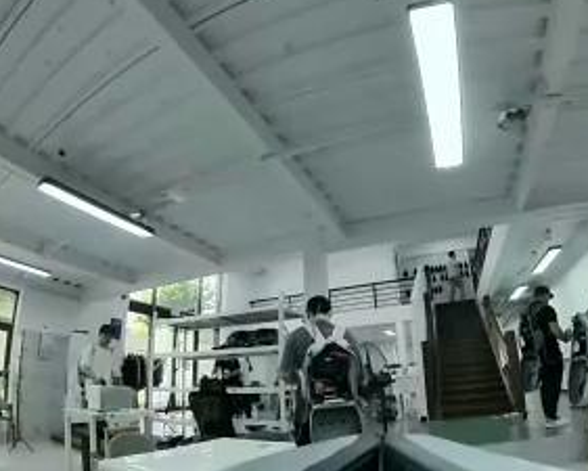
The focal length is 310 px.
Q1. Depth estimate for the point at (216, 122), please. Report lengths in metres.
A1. Around 2.465 m.

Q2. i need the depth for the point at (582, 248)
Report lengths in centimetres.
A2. The camera is 342.0 cm from the point at (582, 248).

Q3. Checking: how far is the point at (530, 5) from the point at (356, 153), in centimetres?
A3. Roughly 172.8 cm in a straight line.

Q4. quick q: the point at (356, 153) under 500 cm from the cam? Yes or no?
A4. Yes

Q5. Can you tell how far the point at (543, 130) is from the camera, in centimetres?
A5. About 192.9 cm from the camera.

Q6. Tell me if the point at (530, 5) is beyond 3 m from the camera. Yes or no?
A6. No

